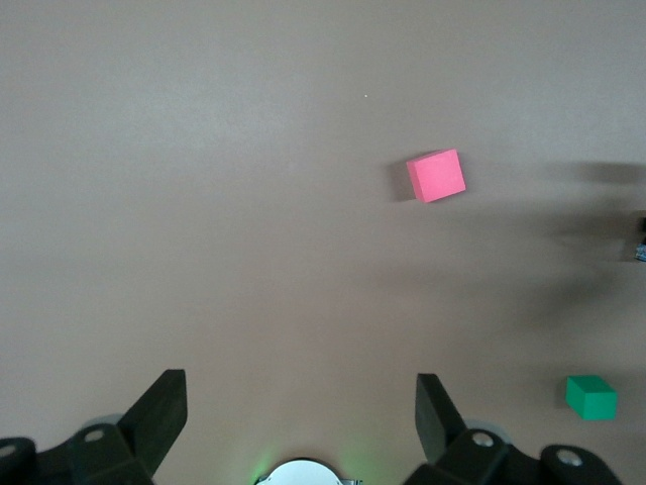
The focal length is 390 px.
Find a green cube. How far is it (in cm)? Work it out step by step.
Pixel: (590, 396)
Edges: (591, 375), (591, 419)
Span in pixels = 419 - 375 = 44 px
Physical span: about 7.2 cm
Depth = focal length * physical span / span in pixels = 390 * 7.2 / 44 = 63.8 cm
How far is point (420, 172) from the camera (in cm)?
53.8
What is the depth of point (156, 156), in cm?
60.0
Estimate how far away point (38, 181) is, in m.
0.614
